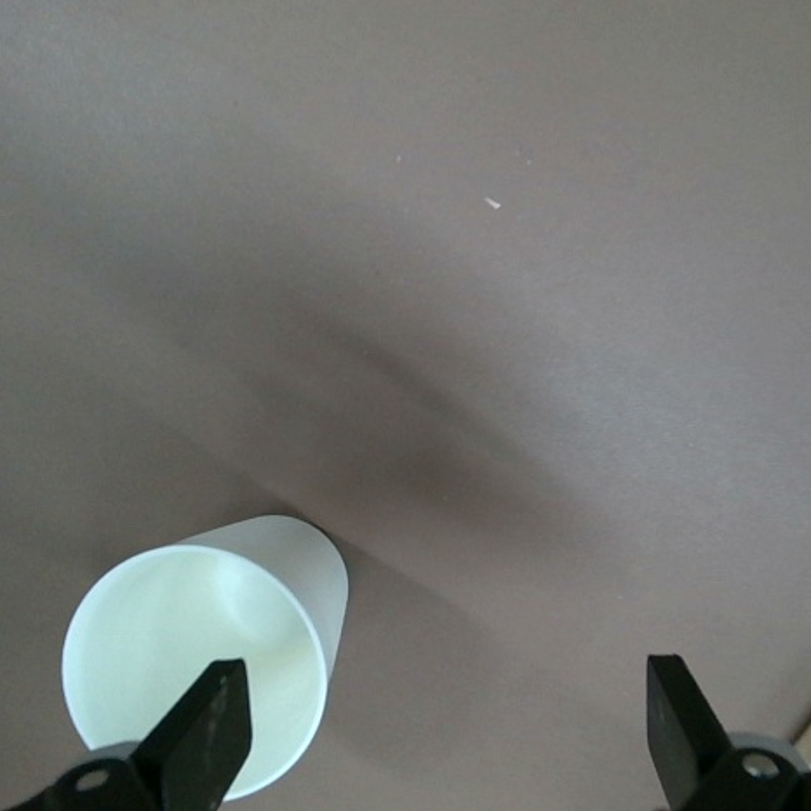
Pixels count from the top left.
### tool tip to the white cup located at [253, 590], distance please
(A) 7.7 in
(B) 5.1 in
B

